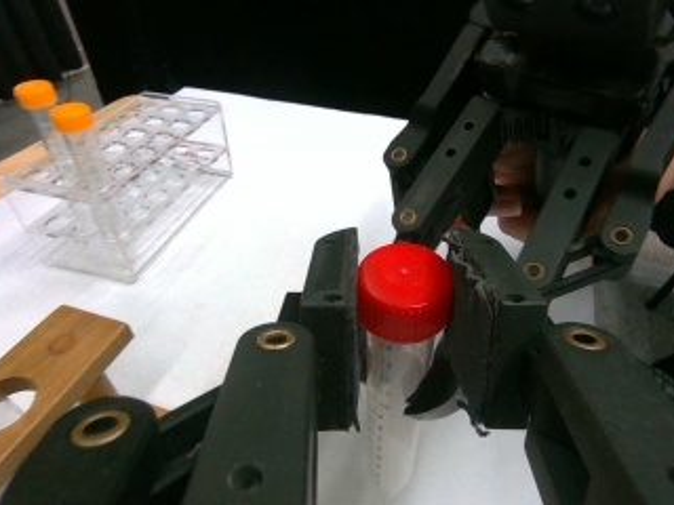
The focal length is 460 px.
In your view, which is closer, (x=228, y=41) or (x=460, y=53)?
(x=460, y=53)

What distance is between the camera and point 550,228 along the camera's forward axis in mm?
116

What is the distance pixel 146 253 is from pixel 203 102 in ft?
0.459

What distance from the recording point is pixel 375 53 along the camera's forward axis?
2.961 feet

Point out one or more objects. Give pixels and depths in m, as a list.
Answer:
- red cap [403, 287]: 0.095 m

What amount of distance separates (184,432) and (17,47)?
266.6 centimetres

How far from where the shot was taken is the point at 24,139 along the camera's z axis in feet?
6.221

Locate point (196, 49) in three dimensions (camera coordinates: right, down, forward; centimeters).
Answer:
(-36.1, -52.7, 120.1)

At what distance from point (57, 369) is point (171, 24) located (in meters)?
1.228

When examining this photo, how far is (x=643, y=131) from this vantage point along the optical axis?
4.86 inches

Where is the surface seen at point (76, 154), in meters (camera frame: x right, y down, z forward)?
(-0.157, -0.059, 0.283)

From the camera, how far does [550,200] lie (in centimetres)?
11.8

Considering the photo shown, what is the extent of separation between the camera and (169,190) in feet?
1.235

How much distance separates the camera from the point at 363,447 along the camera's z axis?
23.6cm

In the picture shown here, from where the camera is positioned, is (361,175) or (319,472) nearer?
(319,472)

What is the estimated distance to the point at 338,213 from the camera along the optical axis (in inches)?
15.47

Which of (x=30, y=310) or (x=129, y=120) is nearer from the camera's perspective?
(x=30, y=310)

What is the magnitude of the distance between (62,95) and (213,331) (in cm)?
240.7
